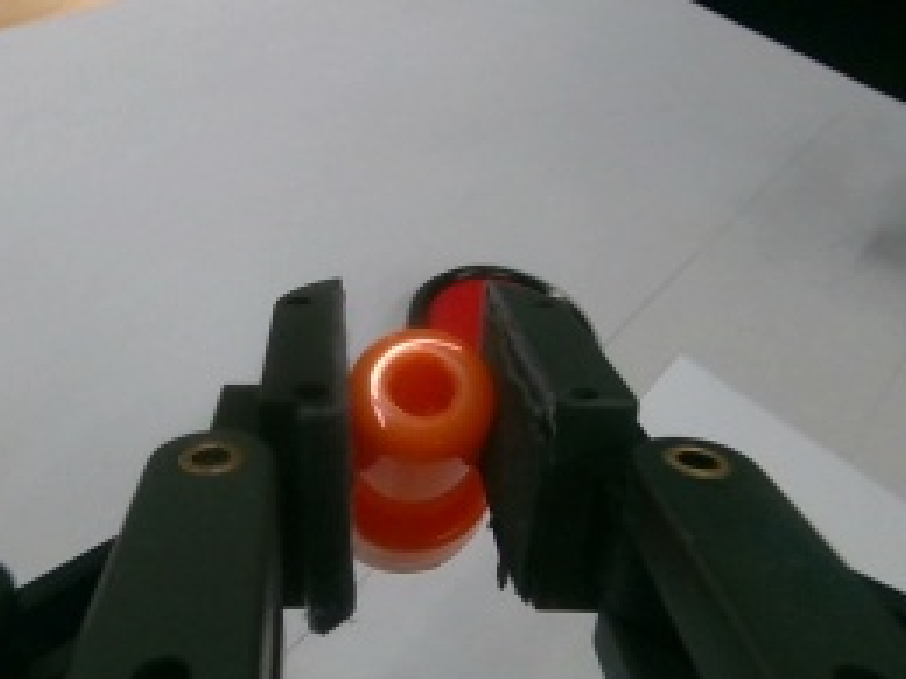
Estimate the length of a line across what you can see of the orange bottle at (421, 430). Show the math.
Actual span ~ 3.5 cm
Opposite edges: (421, 330), (421, 568)
Span in the image = 568 - 330 = 238 px
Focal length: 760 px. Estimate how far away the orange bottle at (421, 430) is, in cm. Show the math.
Distance = focal length * actual span / span in the image = 760 * 3.5 / 238 = 11.2 cm
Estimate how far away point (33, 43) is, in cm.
34.0
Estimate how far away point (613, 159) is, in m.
0.370
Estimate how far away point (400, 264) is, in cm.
29.1
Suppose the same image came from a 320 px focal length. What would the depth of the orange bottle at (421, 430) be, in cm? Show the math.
Distance = focal length * actual span / span in the image = 320 * 3.5 / 238 = 4.7 cm
